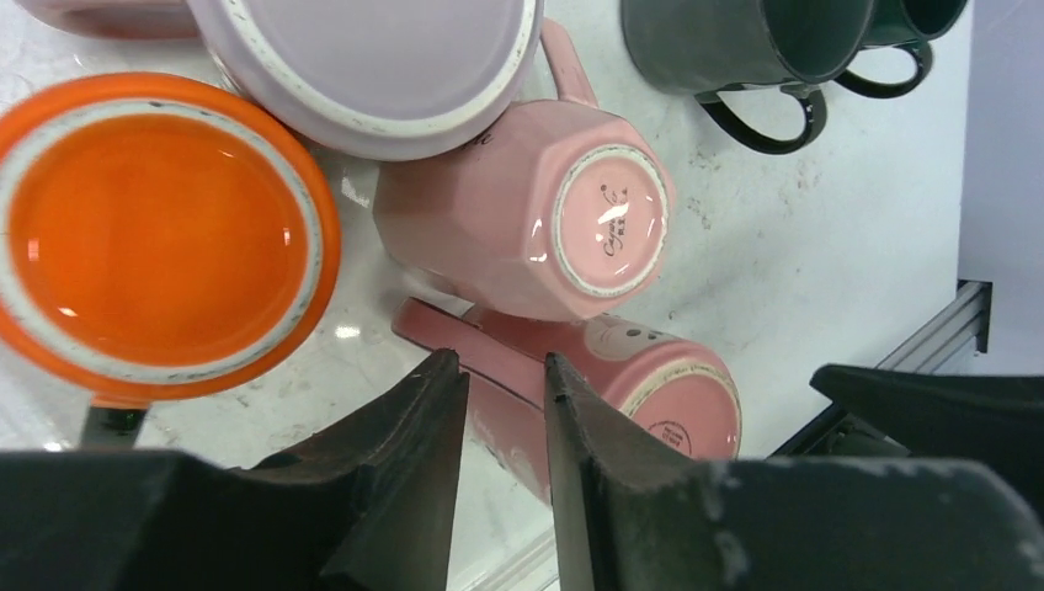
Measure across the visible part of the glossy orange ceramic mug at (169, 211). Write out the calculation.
True size ≈ 8.0 cm
Edges: (169, 75), (169, 399)
Size in pixels = 399 - 75 = 324 px
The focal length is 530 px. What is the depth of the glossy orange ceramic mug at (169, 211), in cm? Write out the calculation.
Depth = focal length * true size / size in pixels = 530 * 8.0 / 324 = 13.1 cm
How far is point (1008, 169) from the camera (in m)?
0.537
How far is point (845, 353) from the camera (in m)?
0.478
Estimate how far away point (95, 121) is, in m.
0.117
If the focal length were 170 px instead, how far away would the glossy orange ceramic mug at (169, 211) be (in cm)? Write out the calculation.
Depth = focal length * true size / size in pixels = 170 * 8.0 / 324 = 4.2 cm
